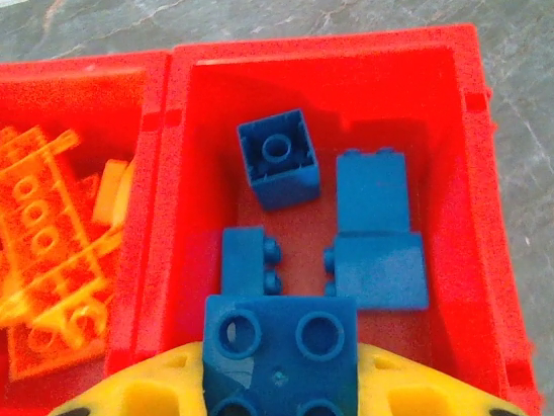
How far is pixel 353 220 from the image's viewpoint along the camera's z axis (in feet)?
0.578

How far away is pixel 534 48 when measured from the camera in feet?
0.745

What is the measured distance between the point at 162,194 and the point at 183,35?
0.564ft

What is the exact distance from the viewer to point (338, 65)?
158 millimetres

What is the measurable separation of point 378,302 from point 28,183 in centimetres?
16.6

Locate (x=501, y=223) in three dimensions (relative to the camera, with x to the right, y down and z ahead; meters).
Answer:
(0.072, 0.005, 0.123)

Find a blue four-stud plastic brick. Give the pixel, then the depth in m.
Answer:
(281, 384), 0.076 m

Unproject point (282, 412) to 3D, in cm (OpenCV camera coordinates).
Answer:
(0.1, 4.0, 7.5)

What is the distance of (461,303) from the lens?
5.50 inches

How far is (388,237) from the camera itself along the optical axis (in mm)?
172

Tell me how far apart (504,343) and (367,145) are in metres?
0.130

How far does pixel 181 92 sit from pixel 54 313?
9.9 cm

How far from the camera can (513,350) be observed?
111 mm

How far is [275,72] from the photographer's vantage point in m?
0.163

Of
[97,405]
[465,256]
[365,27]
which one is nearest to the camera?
[97,405]

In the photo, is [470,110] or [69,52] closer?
[470,110]

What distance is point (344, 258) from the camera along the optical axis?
171mm
